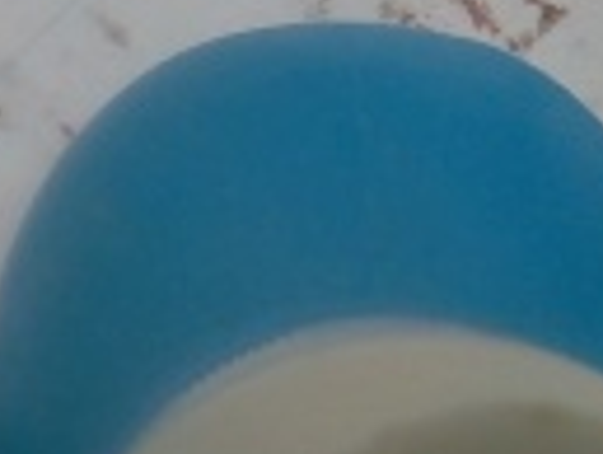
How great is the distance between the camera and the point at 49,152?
8.77 inches

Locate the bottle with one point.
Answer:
[338,315]

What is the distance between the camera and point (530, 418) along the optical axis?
55mm

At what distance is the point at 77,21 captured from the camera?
22.3 centimetres

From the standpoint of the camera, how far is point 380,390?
5.6 cm
